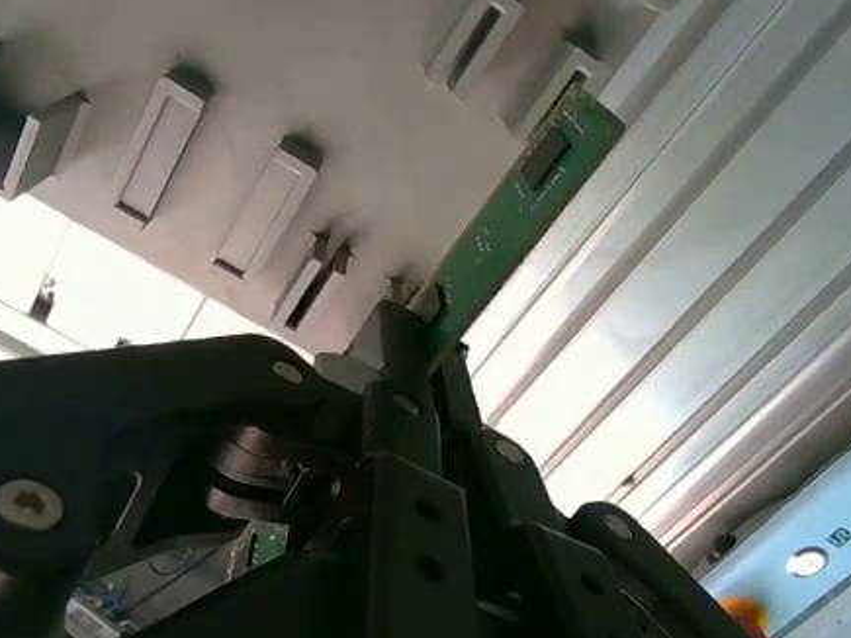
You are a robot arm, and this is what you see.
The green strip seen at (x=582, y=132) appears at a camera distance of 0.137 meters.
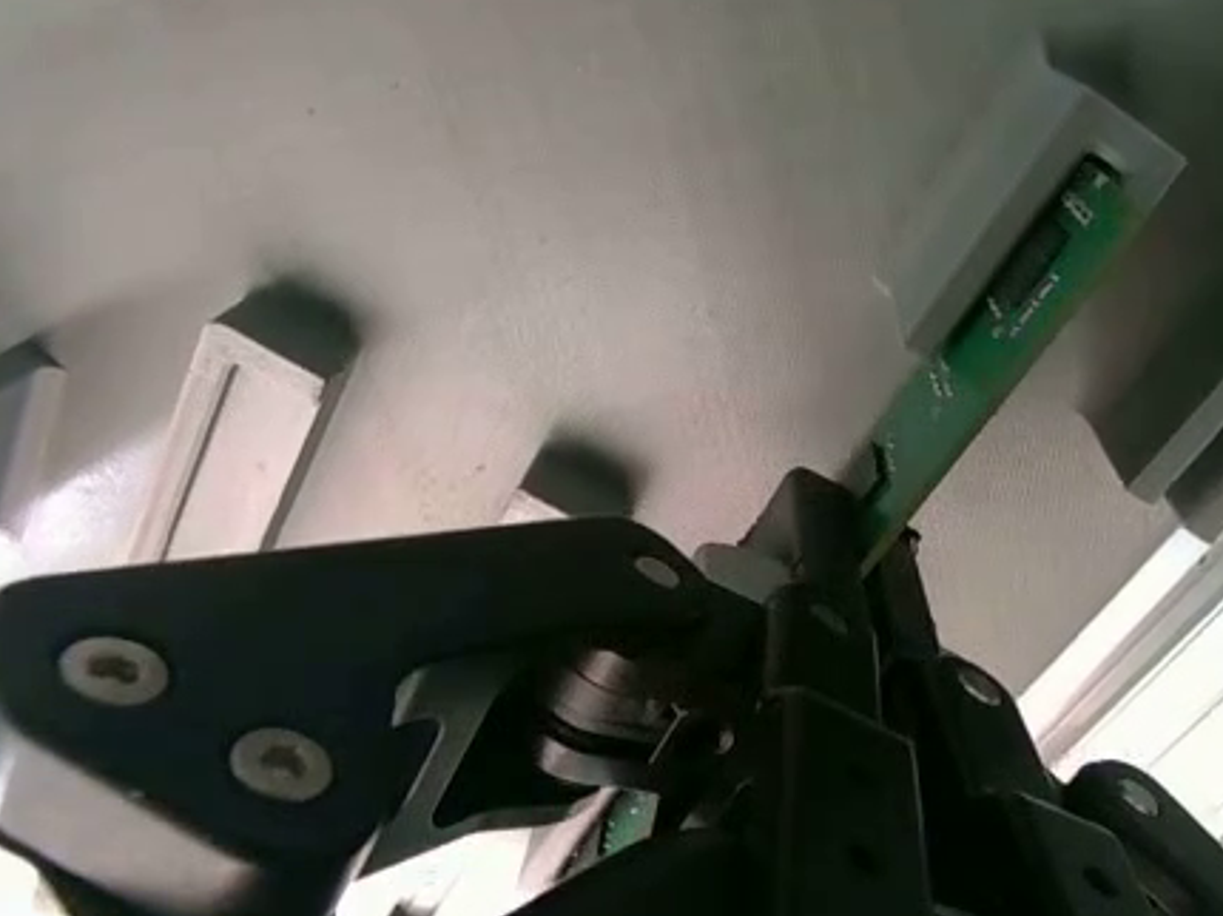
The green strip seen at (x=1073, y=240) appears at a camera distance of 0.131 meters.
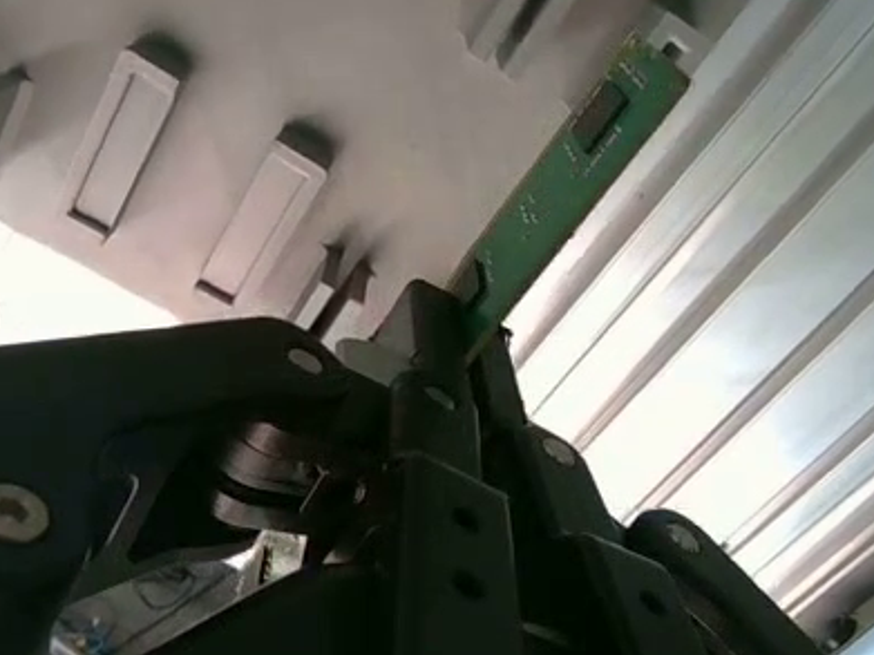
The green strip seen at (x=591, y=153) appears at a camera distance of 0.144 meters.
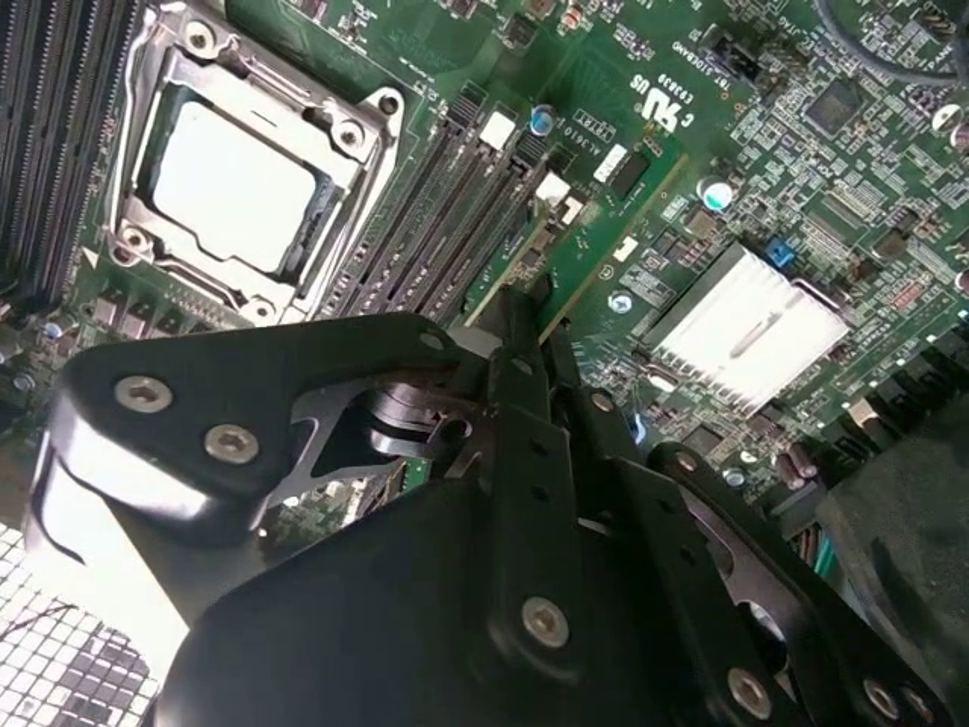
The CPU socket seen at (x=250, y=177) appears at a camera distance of 0.179 meters.
